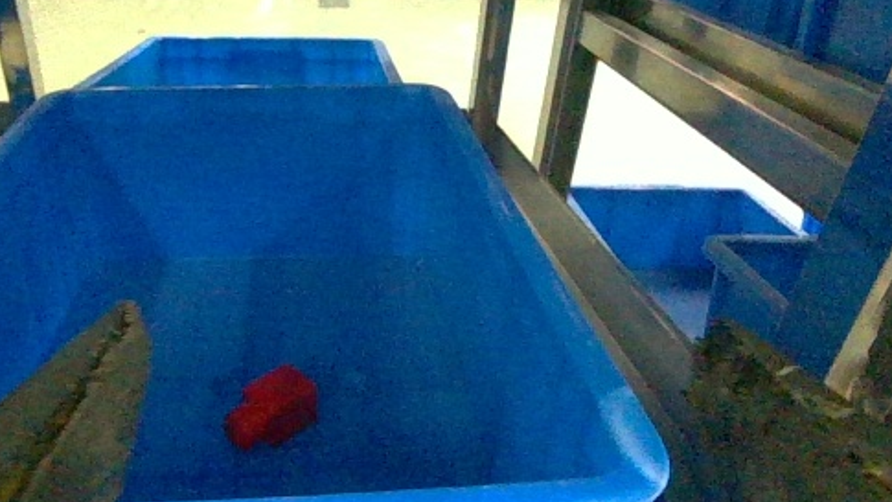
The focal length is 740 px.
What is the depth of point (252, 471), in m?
0.441
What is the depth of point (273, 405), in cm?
45.3
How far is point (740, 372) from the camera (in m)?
0.088
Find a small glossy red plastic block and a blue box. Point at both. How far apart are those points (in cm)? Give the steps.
Small glossy red plastic block: pixel (280, 401), depth ≈ 45.6 cm
Blue box: pixel (160, 61), depth ≈ 101.9 cm
Offset across the image ≈ 36.5 cm
Depth offset = 101.9 - 45.6 = 56.3 cm
Distance = sqrt(offset across the image^2 + depth offset^2) = sqrt(36.5^2 + 56.3^2) = 67.1 cm
